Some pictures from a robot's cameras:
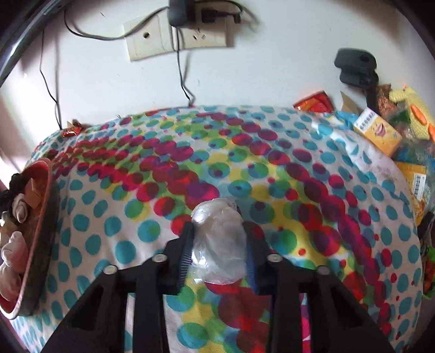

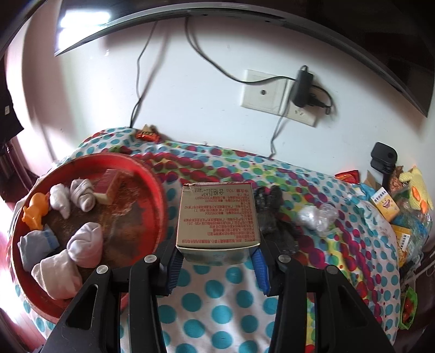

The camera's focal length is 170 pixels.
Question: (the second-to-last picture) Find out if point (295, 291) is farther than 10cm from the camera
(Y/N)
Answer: N

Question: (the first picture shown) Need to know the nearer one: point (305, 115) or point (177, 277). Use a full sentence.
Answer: Between point (305, 115) and point (177, 277), the lens is nearest to point (177, 277).

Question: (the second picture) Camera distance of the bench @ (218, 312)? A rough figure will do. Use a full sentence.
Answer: The camera's distance to the bench @ (218, 312) comes out to 15cm.

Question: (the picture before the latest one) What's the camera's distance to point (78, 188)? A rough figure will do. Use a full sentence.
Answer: Point (78, 188) has a depth from the camera of 18cm.

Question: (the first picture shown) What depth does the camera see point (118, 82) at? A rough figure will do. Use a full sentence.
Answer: The distance from the camera to point (118, 82) is 24cm.

